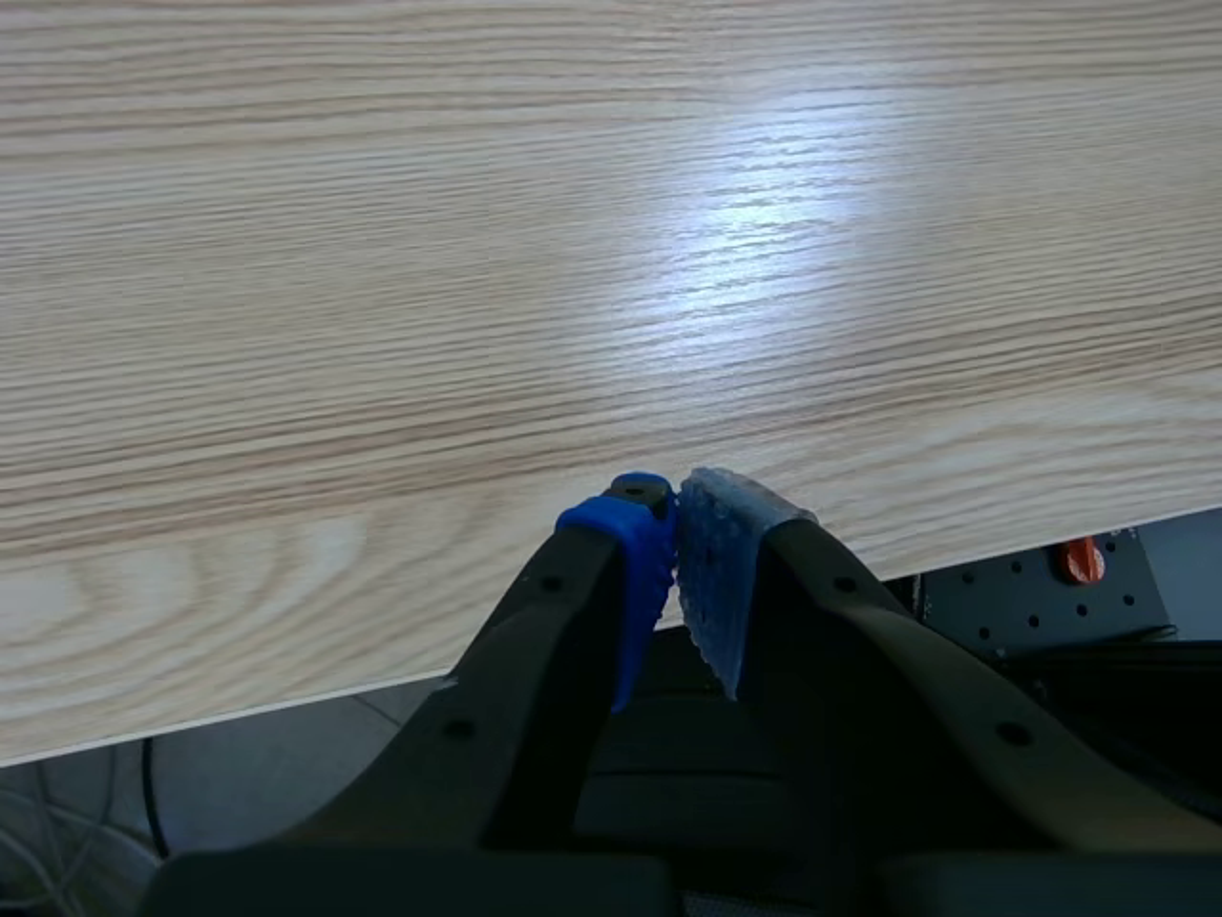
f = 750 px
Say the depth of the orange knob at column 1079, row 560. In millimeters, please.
about 397 mm

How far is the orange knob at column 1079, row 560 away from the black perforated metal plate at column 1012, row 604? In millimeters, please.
about 44 mm

